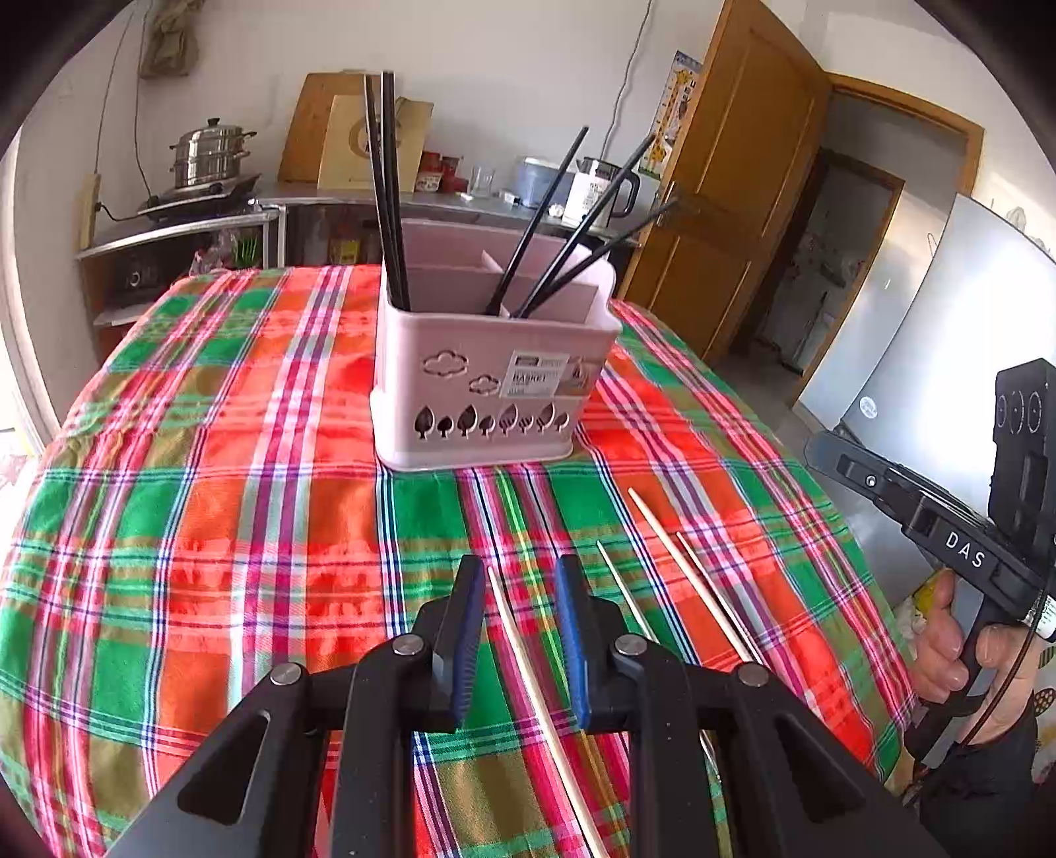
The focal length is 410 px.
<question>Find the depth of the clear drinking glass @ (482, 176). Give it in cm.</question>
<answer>119 cm</answer>
